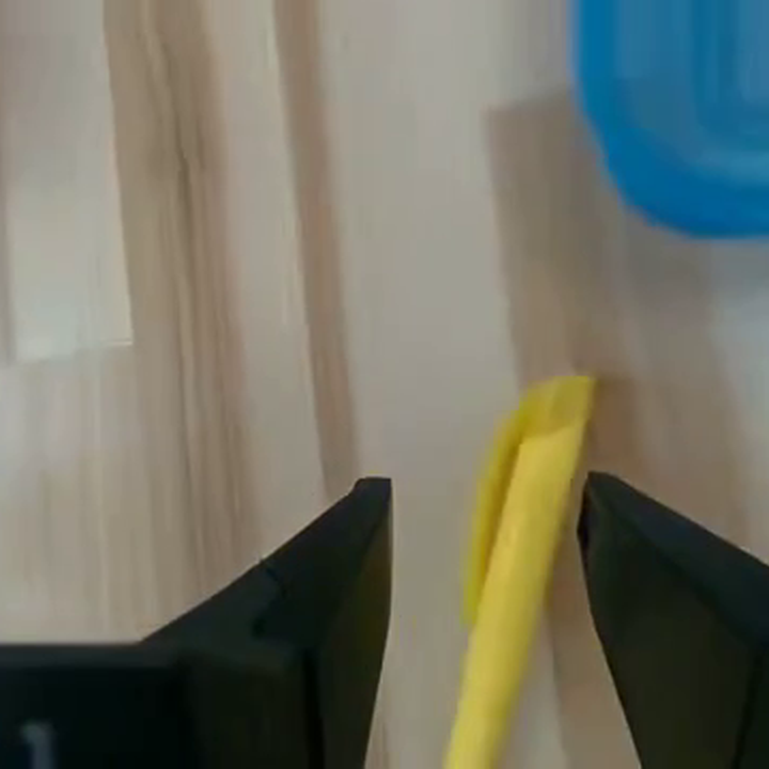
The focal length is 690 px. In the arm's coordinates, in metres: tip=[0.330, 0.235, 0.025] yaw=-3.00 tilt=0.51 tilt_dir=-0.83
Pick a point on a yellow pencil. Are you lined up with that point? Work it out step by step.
Yellow pencil: at (513, 543)
Where the gripper would land: (506, 497)
Error right in the picture ~ 0.002 m
Error up in the picture ~ -0.008 m
Picture right, in the arm's axes = (cos(yaw), sin(yaw)) = (cos(-3.00), sin(-3.00)) = (-0.990, -0.141)
Picture up, in the arm's axes = (-sin(yaw), cos(yaw)) = (0.141, -0.990)
Move = error right * picture right + error up * picture up = 0.002 * (-0.990, -0.141) + (-0.008) * (0.141, -0.990) = (-0.003, 0.008) m
Goal = tip + move = (0.330, 0.235) + (-0.003, 0.008) = (0.327, 0.243) m
Distance to move = sqrt((-0.003)**2 + 0.008**2) = 0.009 m
Lined up (within 0.02 m)? 0.009 < 0.02, so yes
